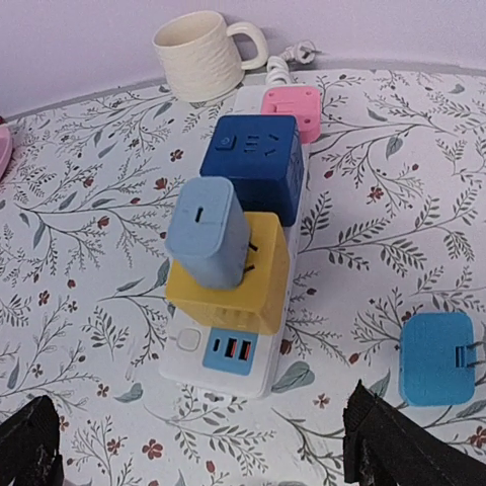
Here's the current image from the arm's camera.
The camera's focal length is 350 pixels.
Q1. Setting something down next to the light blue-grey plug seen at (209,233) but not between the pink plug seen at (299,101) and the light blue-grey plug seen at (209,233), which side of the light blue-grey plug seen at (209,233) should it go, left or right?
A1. left

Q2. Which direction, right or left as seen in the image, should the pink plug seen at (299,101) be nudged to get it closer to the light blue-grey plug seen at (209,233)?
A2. left

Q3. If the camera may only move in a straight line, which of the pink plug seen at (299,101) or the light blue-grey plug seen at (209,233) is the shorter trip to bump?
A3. the light blue-grey plug

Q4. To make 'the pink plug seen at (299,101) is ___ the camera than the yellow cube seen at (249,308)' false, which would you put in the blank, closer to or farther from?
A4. closer to

